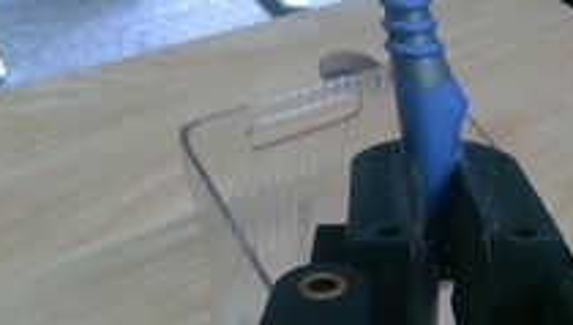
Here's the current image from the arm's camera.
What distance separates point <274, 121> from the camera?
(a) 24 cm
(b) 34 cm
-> a
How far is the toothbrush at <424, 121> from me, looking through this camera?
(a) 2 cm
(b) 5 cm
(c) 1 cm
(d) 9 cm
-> d
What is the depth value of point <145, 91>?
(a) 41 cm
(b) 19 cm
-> a
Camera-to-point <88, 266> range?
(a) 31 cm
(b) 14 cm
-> a
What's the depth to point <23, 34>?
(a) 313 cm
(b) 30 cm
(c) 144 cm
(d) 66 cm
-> c
